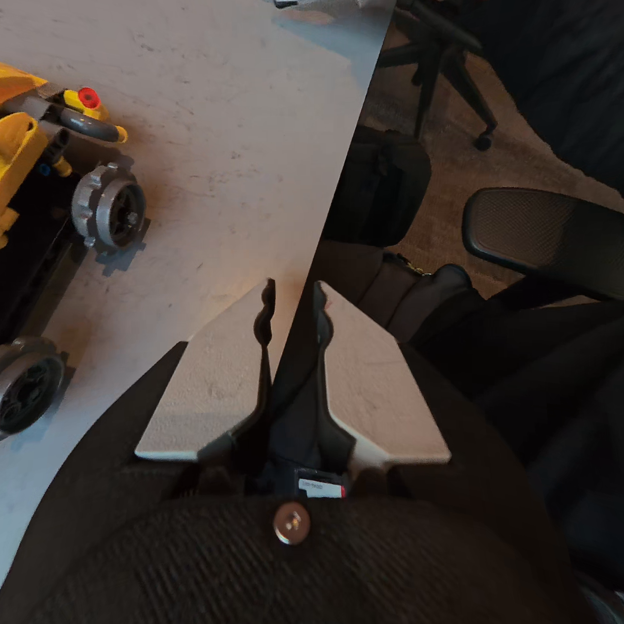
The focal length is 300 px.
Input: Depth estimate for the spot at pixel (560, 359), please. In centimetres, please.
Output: ~18.8 cm
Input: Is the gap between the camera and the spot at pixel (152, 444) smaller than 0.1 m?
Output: Yep
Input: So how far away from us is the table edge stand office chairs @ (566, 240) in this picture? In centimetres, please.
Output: ~29.2 cm
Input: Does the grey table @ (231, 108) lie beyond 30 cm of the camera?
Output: Nope
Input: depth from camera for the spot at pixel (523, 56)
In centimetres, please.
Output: ~26.0 cm
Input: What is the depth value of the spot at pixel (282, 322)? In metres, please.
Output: ~0.161 m
